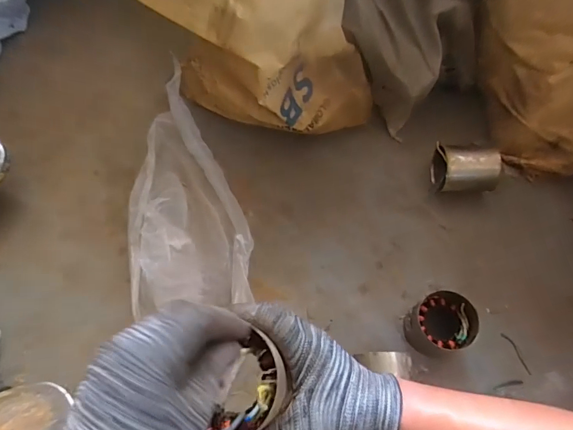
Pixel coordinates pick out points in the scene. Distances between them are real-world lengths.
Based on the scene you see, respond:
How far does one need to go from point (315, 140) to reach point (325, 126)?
0.190ft

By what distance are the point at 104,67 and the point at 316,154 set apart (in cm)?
59.2

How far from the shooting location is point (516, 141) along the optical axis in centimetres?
78.7

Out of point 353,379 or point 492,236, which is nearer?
point 353,379

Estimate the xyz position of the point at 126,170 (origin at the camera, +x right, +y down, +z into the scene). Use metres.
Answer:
(-0.350, -0.096, 0.839)

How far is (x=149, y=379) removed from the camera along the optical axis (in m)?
0.22

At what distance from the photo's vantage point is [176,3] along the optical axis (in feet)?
1.68

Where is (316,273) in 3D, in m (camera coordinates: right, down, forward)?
(0.058, 0.112, 0.734)

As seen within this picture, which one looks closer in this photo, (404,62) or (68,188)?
(404,62)

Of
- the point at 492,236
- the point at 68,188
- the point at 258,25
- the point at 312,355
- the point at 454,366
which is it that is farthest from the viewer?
the point at 68,188

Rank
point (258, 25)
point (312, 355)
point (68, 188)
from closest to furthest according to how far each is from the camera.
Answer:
point (312, 355) → point (258, 25) → point (68, 188)

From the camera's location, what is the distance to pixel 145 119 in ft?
2.90

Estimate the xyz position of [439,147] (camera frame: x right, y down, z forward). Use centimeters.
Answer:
(30.2, -13.3, 76.1)

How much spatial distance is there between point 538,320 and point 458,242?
0.19 meters

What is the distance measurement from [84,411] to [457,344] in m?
0.56

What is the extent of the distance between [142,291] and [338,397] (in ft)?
1.66

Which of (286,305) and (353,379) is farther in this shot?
(286,305)

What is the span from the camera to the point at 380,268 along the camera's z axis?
0.74 meters

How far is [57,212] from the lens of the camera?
2.679 ft

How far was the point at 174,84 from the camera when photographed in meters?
0.81

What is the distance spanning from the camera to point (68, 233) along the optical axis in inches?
31.37

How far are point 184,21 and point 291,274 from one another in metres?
0.46

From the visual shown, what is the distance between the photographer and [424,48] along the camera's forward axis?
742 mm
